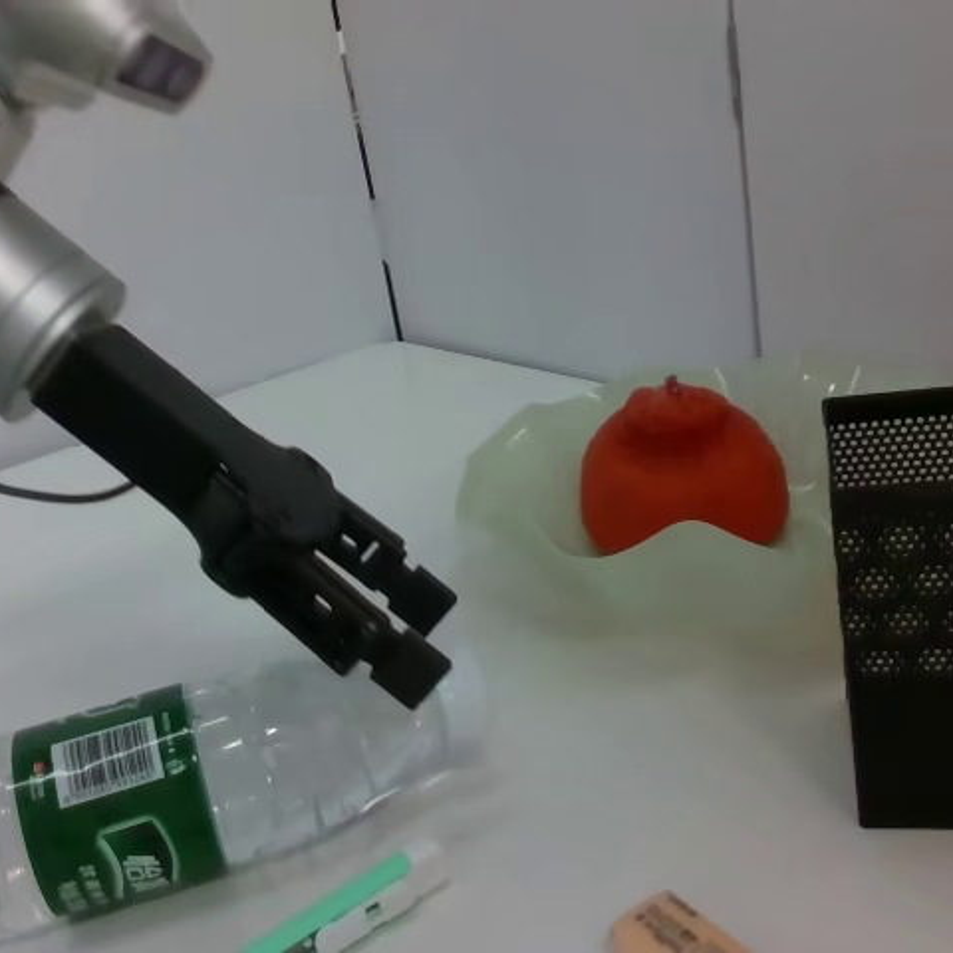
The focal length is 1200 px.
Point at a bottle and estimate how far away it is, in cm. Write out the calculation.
Location: (128, 803)
Opposite edges: (181, 685), (235, 870)
Size in pixels = sqrt((235 - 181)^2 + (870 - 685)^2) = 193 px
Actual size: about 5.9 cm
Depth = focal length * actual size / size in pixels = 1200 * 5.9 / 193 = 36.7 cm
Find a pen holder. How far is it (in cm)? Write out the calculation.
Location: (928, 465)
Opposite edges: (925, 392), (925, 826)
Size in pixels = 826 - 392 = 434 px
Actual size: about 12.4 cm
Depth = focal length * actual size / size in pixels = 1200 * 12.4 / 434 = 34.3 cm
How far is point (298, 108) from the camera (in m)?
0.900
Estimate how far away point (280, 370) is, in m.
0.950
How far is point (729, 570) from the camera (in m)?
0.449
